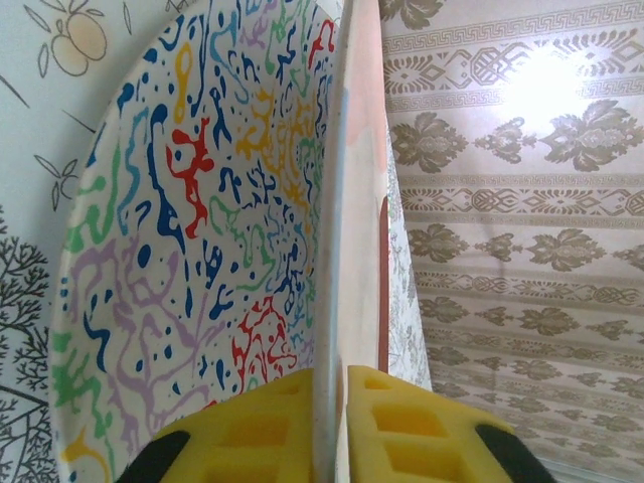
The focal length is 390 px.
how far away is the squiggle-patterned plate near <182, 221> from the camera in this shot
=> Depth: 0.118 metres.
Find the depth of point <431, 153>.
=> Around 0.386 metres.
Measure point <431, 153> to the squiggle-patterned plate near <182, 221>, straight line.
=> ~0.316 metres
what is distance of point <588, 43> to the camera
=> It's 0.278 metres away.
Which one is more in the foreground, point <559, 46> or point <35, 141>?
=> Should be point <35, 141>.
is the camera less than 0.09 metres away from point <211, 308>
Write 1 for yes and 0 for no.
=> 0
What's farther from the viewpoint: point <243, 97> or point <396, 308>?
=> point <396, 308>
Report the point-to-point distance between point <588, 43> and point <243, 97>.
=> Approximately 0.273 metres.
